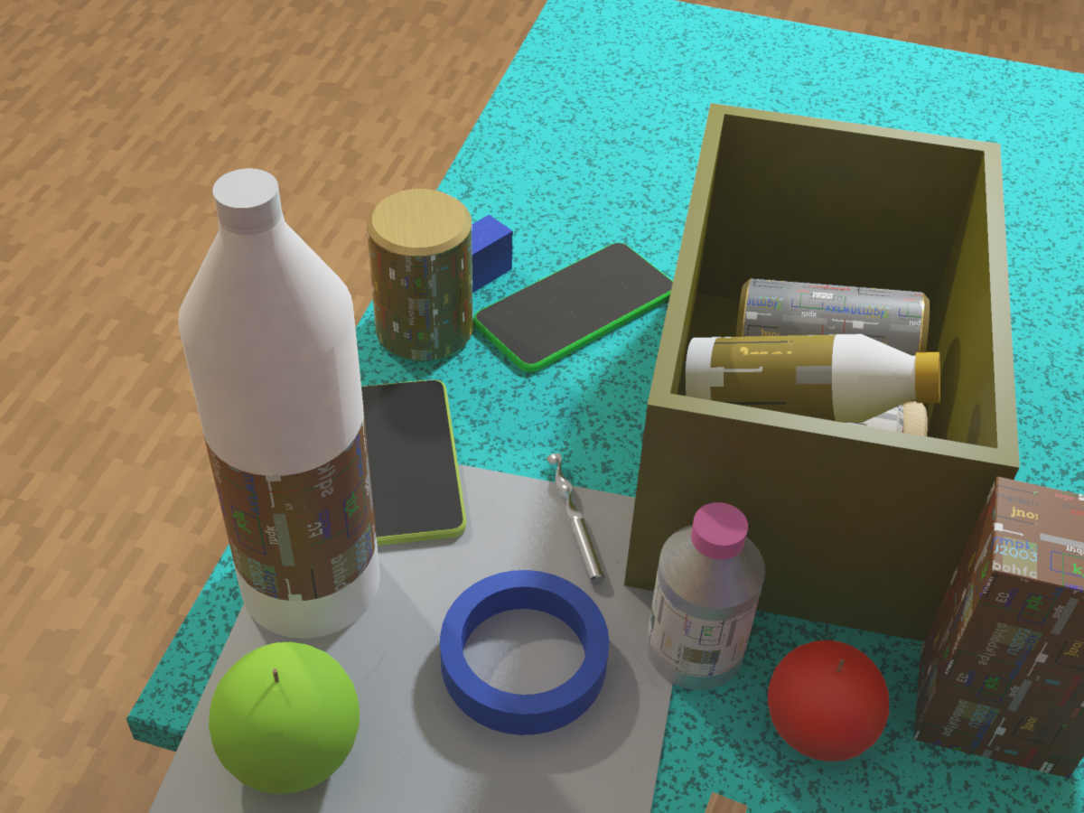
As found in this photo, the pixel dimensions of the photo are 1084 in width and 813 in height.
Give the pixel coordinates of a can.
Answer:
(421, 274)

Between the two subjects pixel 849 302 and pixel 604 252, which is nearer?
pixel 849 302

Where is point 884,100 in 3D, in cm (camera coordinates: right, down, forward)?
(32.4, -28.9, 123.7)

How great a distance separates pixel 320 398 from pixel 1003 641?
378 mm

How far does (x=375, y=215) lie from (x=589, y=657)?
0.350 metres

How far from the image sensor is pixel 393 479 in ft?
2.907

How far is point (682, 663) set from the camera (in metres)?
0.774

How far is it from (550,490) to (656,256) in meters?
0.268

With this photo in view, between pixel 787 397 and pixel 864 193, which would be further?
pixel 864 193

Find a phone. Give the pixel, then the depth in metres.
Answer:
(413, 462), 0.897 metres

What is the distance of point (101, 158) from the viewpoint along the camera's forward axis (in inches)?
97.07

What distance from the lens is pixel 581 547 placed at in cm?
85.0

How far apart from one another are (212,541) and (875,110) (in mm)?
1110

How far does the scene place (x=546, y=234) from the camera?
108.5 cm

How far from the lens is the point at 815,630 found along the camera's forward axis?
82.5cm

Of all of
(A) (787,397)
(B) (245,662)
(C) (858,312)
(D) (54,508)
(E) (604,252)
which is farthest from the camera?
(D) (54,508)

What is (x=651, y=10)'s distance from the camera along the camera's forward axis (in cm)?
133.7

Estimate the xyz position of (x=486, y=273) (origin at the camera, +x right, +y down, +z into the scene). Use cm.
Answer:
(-4.4, -10.5, 103.1)

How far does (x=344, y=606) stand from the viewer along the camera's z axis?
0.798m
